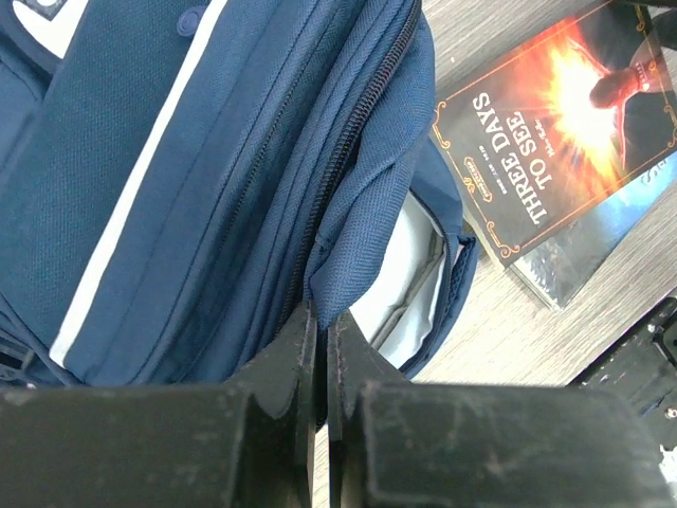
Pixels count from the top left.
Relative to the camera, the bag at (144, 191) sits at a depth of 18.0 centimetres.
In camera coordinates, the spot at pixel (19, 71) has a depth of 25.7 centimetres.
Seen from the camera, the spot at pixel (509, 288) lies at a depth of 40.0 centimetres.
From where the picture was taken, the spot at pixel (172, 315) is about 17.7 centimetres away.
